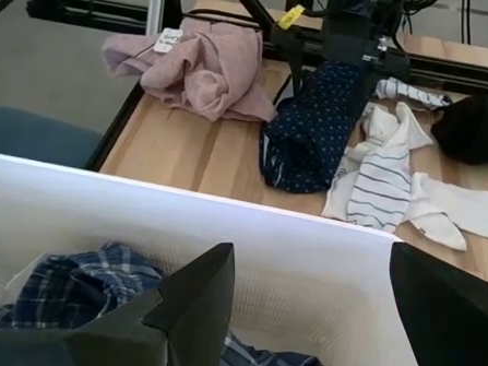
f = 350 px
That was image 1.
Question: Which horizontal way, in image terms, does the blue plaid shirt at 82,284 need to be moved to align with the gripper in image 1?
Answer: right

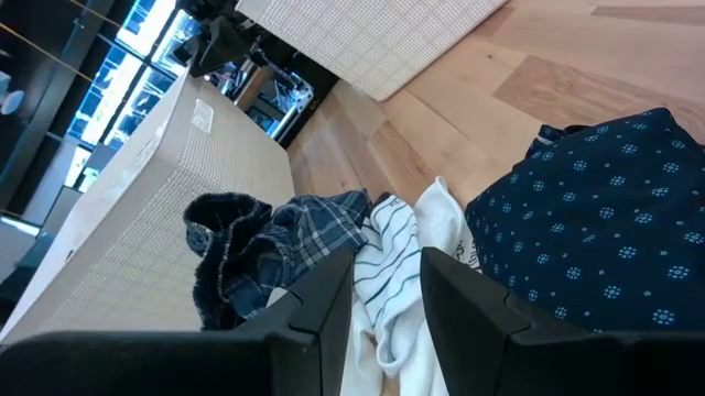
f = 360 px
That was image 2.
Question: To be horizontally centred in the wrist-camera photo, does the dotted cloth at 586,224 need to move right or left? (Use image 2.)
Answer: left

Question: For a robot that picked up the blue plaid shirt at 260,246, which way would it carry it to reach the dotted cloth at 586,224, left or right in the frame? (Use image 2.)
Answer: right

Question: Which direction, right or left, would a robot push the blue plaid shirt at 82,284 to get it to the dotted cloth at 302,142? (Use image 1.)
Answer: right

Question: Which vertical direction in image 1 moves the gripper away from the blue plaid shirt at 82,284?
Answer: up

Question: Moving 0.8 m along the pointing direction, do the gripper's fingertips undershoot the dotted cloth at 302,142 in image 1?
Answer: no

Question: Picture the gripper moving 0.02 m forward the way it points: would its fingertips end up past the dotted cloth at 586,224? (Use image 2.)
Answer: no

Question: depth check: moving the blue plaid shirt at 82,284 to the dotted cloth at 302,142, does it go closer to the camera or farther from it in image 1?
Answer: farther

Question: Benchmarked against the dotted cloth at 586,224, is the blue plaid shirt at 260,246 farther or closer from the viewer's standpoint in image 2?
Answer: farther

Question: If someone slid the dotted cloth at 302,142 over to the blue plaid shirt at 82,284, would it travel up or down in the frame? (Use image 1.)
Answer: down

